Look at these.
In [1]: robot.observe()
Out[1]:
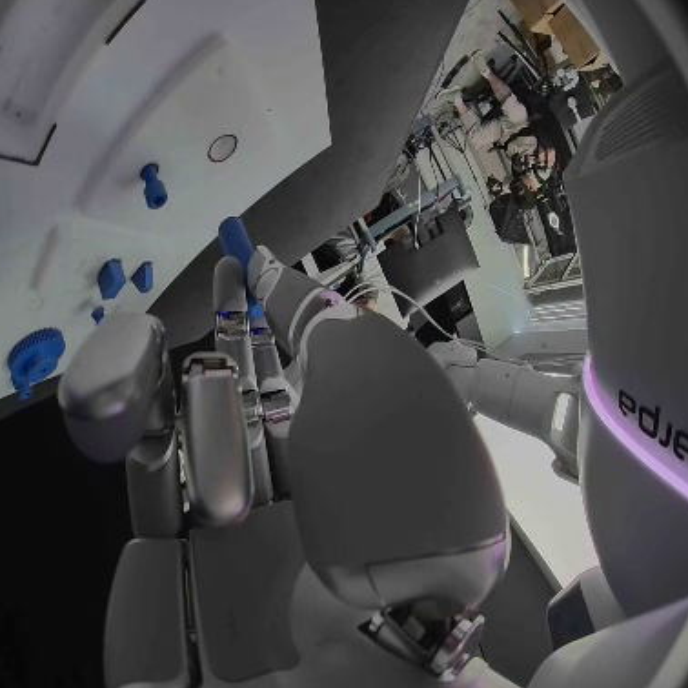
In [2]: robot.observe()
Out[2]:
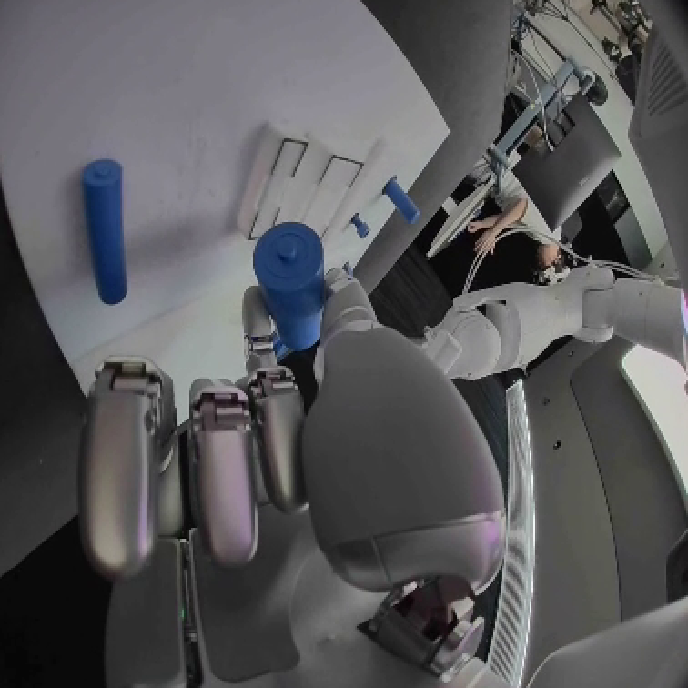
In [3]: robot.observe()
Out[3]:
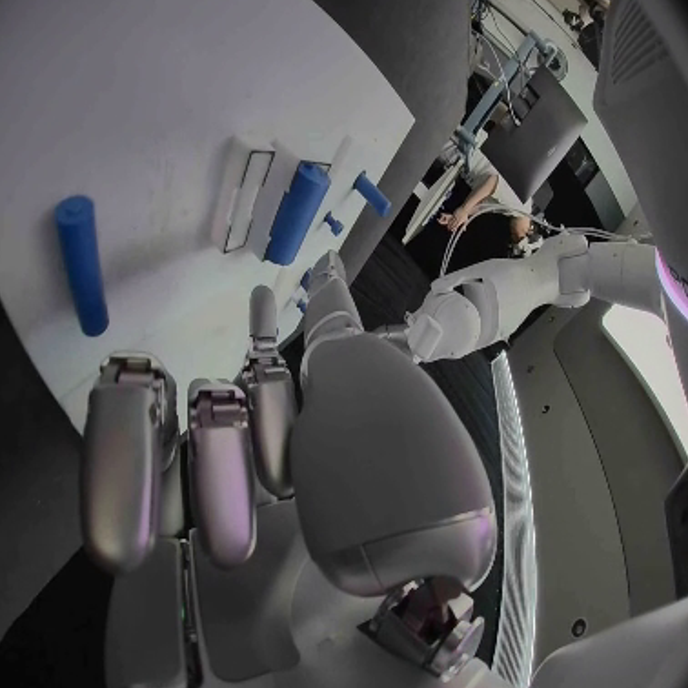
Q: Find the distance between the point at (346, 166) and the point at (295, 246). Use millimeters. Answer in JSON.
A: {"value_mm": 90}
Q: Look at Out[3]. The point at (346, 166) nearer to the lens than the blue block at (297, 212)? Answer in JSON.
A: {"value": false}
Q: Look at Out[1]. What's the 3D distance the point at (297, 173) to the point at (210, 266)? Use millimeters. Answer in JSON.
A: {"value_mm": 162}
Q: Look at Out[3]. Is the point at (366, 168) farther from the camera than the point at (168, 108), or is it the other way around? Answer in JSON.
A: {"value": "point at (366, 168)"}
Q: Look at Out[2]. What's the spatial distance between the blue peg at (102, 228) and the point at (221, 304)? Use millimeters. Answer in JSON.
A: {"value_mm": 126}
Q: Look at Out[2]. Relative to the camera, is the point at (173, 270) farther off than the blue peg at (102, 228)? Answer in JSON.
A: {"value": true}
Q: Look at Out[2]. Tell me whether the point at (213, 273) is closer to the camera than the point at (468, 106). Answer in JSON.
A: {"value": true}
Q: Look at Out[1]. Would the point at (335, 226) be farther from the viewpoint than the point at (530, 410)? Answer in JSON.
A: {"value": true}
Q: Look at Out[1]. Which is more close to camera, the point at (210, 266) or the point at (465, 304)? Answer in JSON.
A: {"value": "point at (210, 266)"}
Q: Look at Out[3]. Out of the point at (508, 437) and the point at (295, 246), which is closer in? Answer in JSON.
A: {"value": "point at (295, 246)"}
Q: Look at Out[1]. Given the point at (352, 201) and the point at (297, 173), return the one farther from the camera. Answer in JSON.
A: {"value": "point at (352, 201)"}
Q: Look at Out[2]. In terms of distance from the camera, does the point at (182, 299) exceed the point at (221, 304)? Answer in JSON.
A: {"value": false}
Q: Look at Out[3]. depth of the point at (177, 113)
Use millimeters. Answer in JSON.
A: {"value_mm": 62}
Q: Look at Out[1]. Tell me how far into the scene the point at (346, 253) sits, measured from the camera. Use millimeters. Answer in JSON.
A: {"value_mm": 1677}
